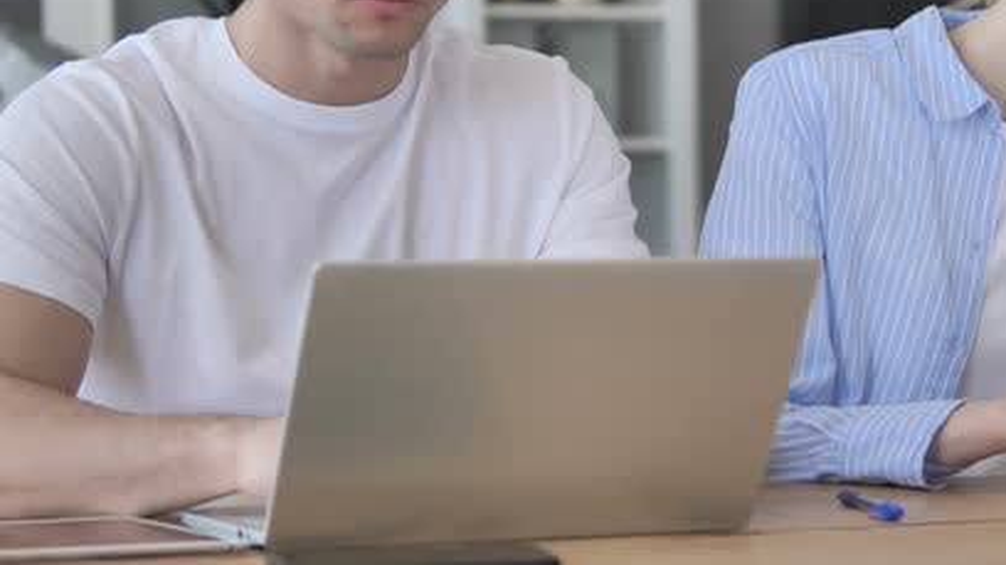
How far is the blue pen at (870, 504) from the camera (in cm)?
243.7
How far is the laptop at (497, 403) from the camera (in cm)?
218.2
